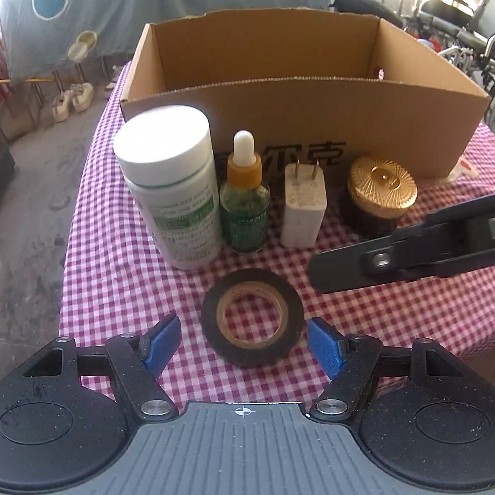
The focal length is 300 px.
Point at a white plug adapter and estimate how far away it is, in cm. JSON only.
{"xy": [303, 203], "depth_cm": 18.4}
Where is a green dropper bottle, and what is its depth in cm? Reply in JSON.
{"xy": [244, 201], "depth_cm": 17.3}
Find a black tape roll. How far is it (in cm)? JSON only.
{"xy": [252, 316], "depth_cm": 18.7}
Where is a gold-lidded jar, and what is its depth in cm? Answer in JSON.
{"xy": [382, 193], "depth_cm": 19.3}
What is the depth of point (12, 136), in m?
1.10
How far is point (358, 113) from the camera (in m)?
0.18
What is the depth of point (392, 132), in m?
0.20
